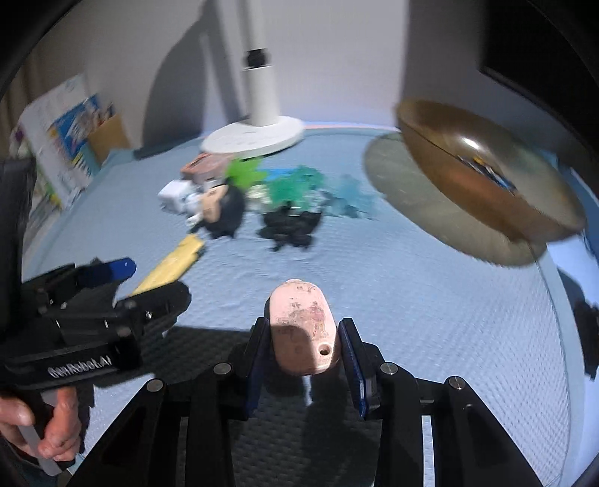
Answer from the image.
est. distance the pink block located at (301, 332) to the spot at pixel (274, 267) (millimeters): 64
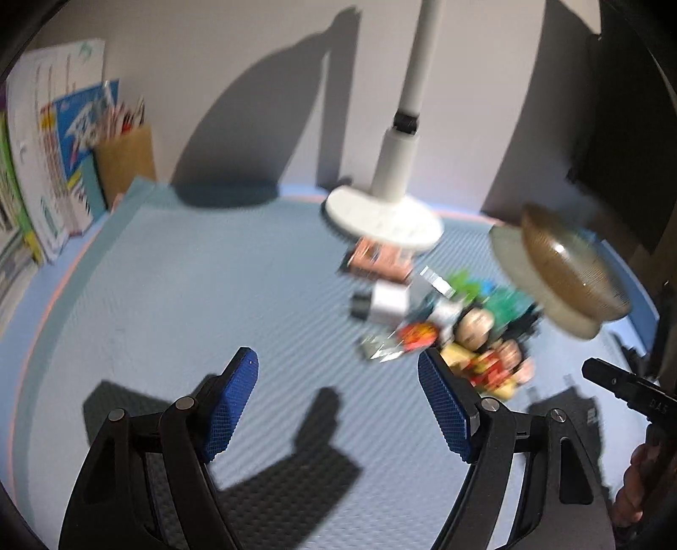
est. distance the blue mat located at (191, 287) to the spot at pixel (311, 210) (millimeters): 177
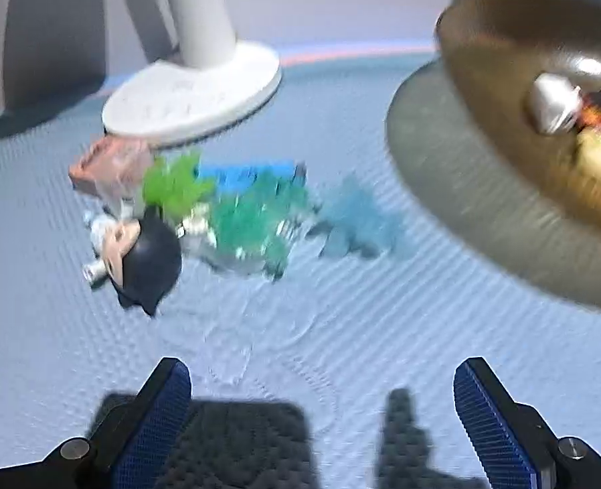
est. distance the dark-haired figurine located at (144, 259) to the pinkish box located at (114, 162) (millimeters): 107
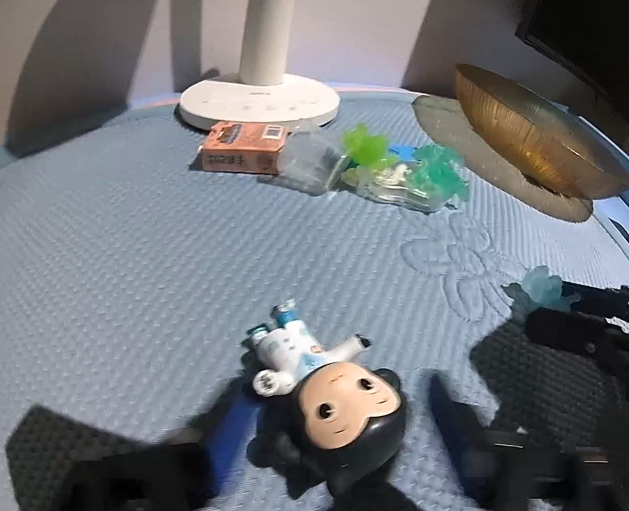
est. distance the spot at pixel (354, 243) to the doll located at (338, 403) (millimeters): 106
